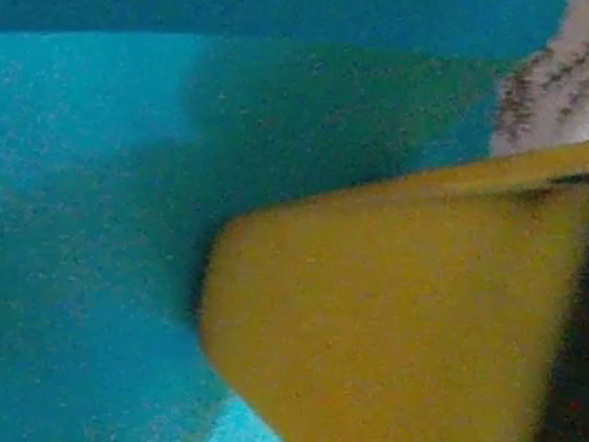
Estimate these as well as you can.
(1) Depth reading at the spot at pixel [463, 56]?
[1] 4.5 inches [2] 7.6 inches [3] 13.1 inches [4] 2.6 inches
Solution: 1
(2) What's the straight distance from the spot at pixel [365, 309] over to the spot at pixel [305, 400]?
[1] 0.4 inches [2] 0.9 inches
Solution: 1
(3) From where this photo was taken, how far away is the spot at pixel [305, 400]?
[1] 1.9 inches [2] 1.2 inches [3] 3.1 inches
Solution: 3
(4) What is the depth value of the spot at pixel [232, 196]?
[1] 2.2 inches [2] 3.6 inches
Solution: 2
